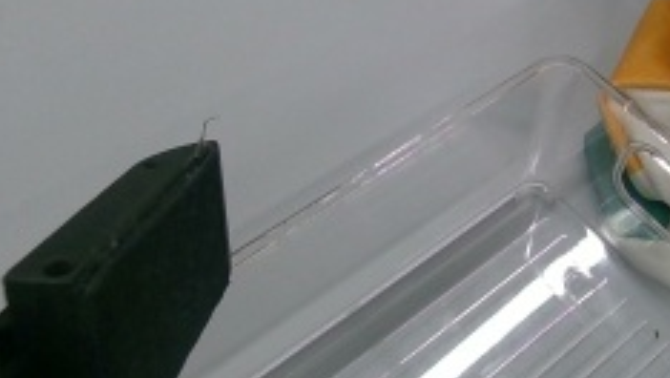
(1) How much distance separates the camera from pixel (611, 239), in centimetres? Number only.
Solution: 23.3
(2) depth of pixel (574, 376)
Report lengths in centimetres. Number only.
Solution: 21.2
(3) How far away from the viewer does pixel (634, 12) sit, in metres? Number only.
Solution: 0.297
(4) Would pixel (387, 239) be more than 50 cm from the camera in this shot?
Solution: no
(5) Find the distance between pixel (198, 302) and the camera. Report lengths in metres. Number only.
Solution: 0.091
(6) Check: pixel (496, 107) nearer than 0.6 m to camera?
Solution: yes
